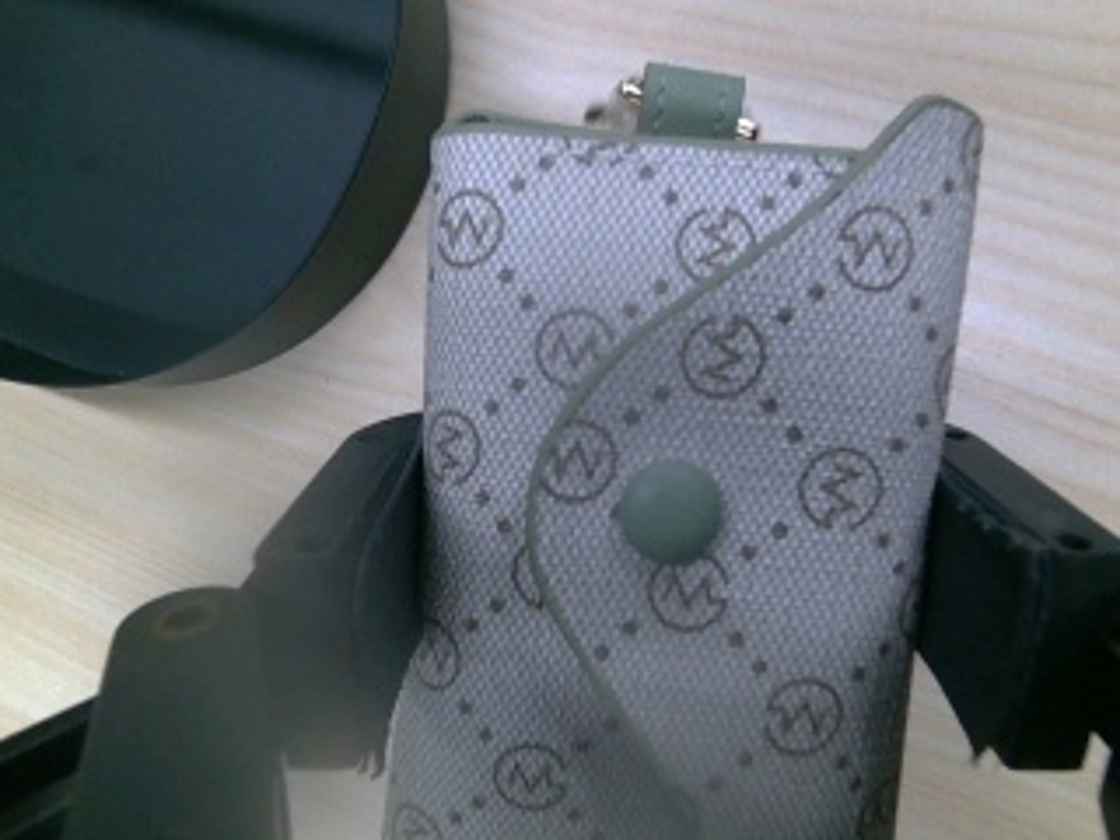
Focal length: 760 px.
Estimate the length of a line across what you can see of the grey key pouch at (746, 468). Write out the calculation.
Real size ≈ 4.9 cm
Edges: (424, 445), (933, 482)
Size in pixels = √((933 - 424)² + (482 - 445)²) = 510 px
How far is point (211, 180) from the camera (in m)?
0.18
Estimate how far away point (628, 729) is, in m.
0.07
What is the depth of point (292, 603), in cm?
6.4
